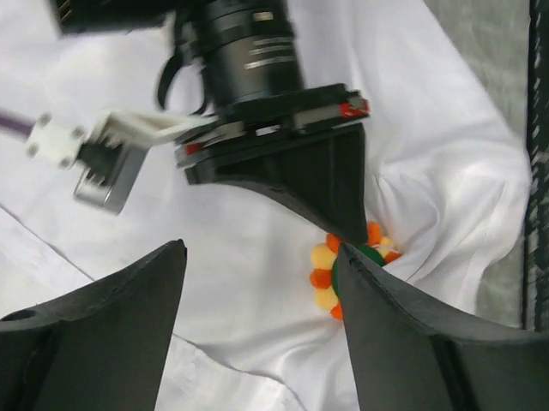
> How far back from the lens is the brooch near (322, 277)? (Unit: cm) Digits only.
25
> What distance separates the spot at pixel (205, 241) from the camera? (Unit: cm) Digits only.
29
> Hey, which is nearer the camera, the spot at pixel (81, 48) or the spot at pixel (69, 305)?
spot at pixel (69, 305)
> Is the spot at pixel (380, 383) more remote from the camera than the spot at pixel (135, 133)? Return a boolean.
False
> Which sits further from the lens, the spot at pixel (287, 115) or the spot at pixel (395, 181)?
spot at pixel (395, 181)
